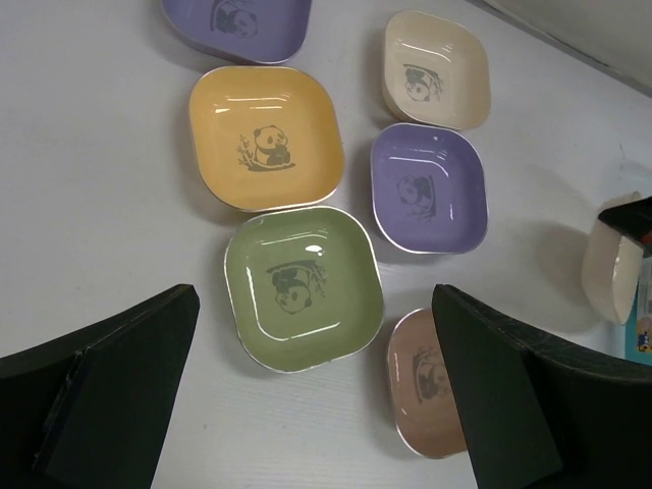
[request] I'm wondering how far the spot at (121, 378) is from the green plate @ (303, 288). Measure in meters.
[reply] Roughly 0.297 m in a straight line.
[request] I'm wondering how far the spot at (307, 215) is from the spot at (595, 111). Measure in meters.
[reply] Roughly 0.501 m in a straight line.
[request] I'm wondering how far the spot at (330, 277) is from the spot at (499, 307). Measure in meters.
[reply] Roughly 0.215 m in a straight line.
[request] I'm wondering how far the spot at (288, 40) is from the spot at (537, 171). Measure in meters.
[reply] Roughly 0.358 m in a straight line.
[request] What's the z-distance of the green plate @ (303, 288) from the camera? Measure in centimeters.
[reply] It's about 39.2 cm away.
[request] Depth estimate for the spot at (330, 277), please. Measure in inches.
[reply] 15.8 in from the camera.
